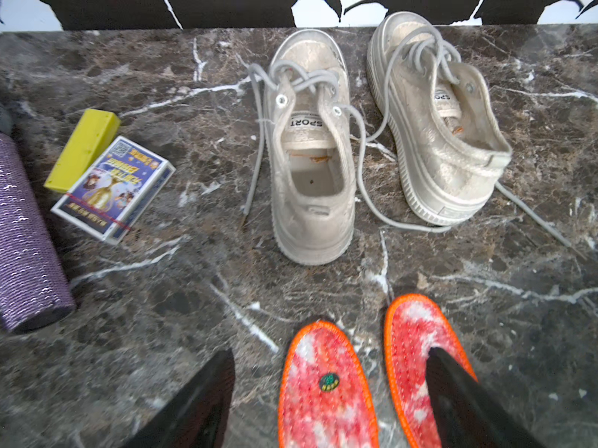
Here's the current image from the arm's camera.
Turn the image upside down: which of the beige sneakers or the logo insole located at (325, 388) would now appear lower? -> the beige sneakers
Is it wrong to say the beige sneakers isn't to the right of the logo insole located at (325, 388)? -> yes
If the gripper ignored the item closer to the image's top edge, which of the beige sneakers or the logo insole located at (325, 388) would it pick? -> the logo insole
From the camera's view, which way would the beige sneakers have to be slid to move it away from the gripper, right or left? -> right
